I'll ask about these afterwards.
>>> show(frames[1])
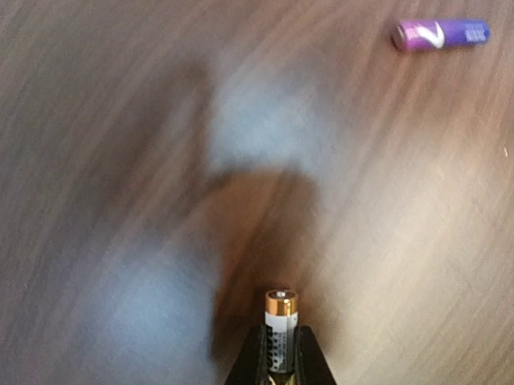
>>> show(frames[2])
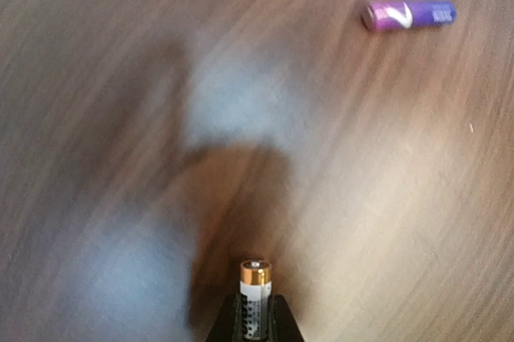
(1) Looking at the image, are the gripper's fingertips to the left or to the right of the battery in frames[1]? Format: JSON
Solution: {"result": "left"}
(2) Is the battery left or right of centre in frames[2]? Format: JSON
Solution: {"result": "right"}
